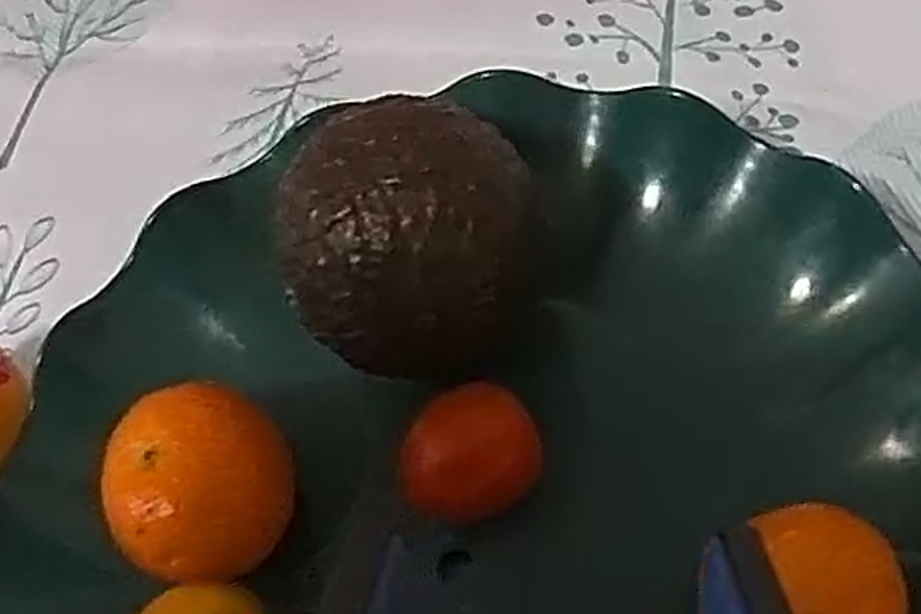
Looking at this photo directly, which side of the picture is the dark green scalloped plate at pixel (739, 342) on, left or right?

right

Were the photo reflected across its vertical midline, where would the dark green scalloped plate at pixel (739, 342) end up, right or left?

left

